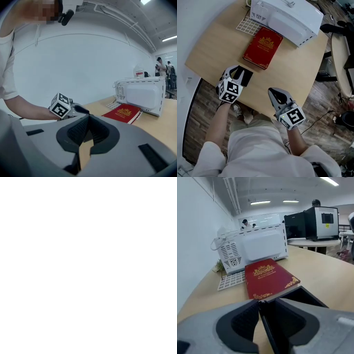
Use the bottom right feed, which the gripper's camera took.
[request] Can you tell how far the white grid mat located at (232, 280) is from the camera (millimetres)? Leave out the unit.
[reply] 417
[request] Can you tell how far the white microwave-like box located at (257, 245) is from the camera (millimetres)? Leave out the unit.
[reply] 418
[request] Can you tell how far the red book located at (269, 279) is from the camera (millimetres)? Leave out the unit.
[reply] 286
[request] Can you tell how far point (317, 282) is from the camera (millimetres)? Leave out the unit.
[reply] 273
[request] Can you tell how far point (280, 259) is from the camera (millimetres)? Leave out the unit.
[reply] 571
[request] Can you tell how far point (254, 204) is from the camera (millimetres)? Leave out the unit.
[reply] 4072
